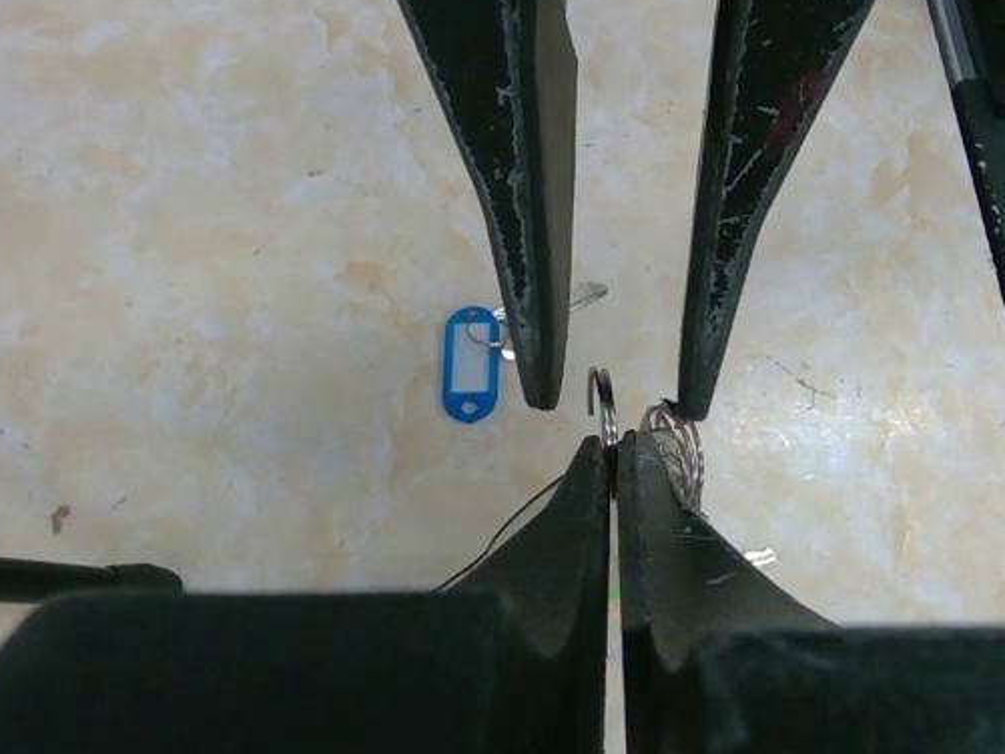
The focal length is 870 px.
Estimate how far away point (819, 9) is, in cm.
9.8
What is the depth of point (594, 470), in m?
0.12
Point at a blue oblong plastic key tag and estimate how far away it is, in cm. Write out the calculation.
Position in the image: (472, 329)
Opposite edges: (468, 422), (473, 308)
Apparent size = √((473 - 468)² + (422 - 308)²) = 114 px
True size ≈ 4.8 cm
Depth = focal length × true size / apparent size = 870 × 4.8 / 114 = 36.6 cm
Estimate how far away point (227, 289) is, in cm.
35.9
